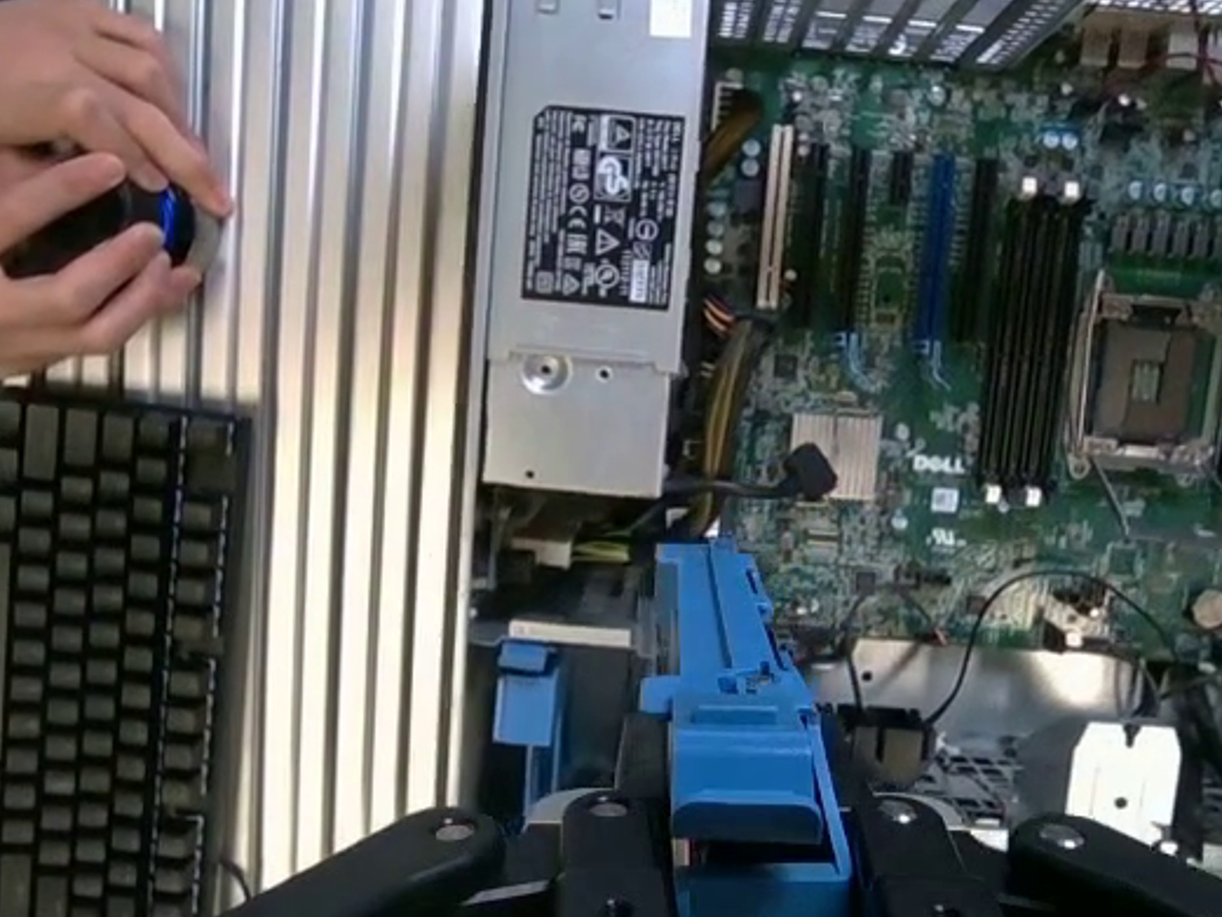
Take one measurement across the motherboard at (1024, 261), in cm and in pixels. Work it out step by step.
Real span ≈ 25.5 cm
Edges: (1012, 574), (1033, 63)
Apparent span = sqrt((1033 - 1012)^2 + (574 - 63)^2) = 511 px
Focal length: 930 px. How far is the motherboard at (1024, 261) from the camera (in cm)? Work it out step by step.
Depth = focal length * real span / apparent span = 930 * 25.5 / 511 = 46.4 cm
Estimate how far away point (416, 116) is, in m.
0.467
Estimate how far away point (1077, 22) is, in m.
0.426
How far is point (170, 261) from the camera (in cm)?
44.6
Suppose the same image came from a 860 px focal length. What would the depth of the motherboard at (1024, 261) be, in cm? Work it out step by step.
Depth = focal length * real span / apparent span = 860 * 25.5 / 511 = 42.9 cm
